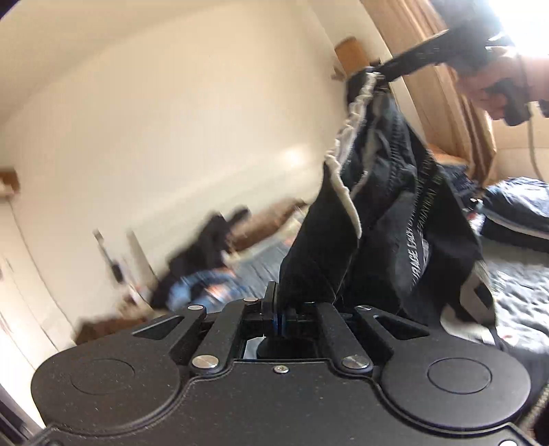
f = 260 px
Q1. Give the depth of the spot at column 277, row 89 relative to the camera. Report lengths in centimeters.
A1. 204.0 centimeters.

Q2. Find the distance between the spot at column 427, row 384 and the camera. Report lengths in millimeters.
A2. 49 millimeters.

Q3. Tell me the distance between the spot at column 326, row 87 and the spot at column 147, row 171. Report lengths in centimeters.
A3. 177.4 centimeters.

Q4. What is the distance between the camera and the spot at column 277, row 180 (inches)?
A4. 81.4 inches.

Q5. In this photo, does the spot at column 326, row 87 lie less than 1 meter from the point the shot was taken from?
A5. No.

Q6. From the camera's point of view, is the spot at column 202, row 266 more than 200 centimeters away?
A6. No.

